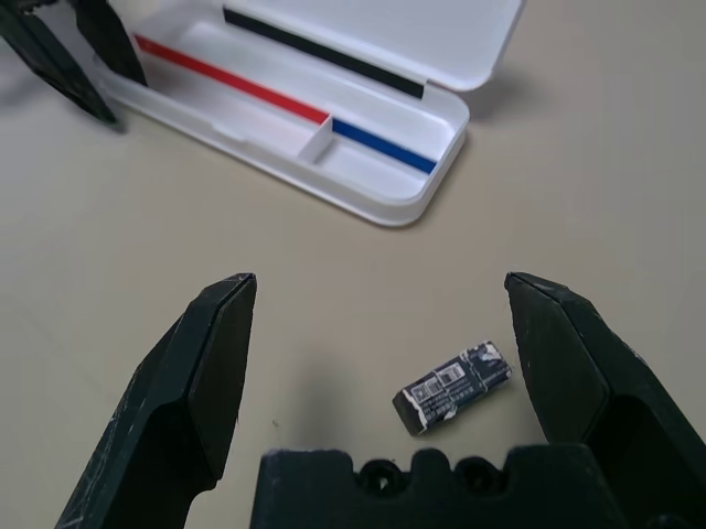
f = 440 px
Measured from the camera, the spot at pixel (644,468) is 7.3 centimeters away.
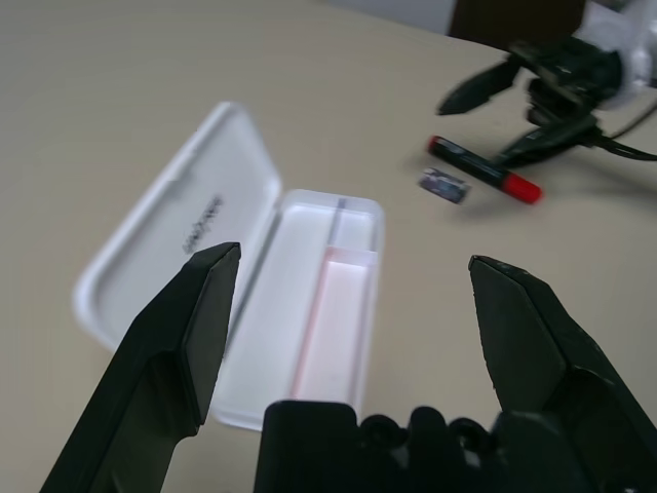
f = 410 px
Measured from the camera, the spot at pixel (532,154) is 30.1 centimeters away.
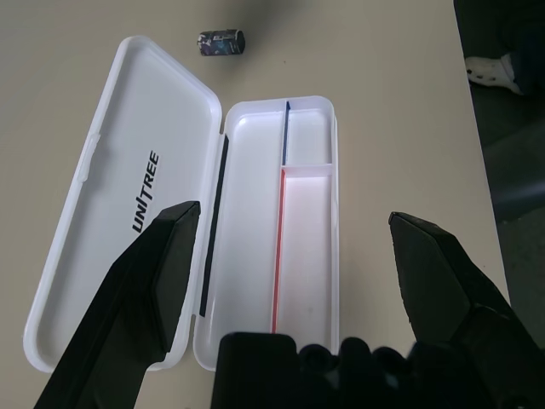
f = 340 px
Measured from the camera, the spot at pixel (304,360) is 6.1 centimeters away.
